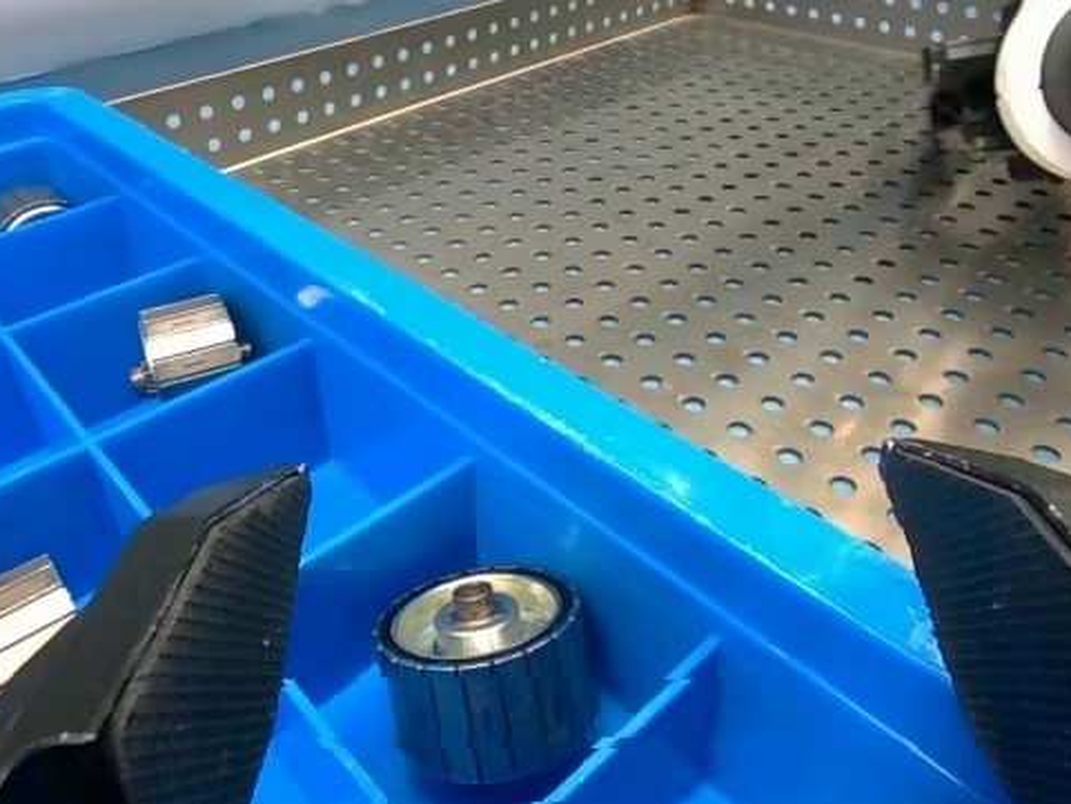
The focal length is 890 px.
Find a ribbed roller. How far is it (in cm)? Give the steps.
Pixel: (479, 673)
Edge pixels: (467, 573), (512, 782)
Size in pixels = sqrt((512 - 467)^2 + (782 - 573)^2) = 214 px
Physical size: about 3.5 cm
Depth = focal length * physical size / size in pixels = 890 * 3.5 / 214 = 14.6 cm
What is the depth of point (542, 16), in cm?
52.0
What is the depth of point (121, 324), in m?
0.227
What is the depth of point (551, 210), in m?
0.367
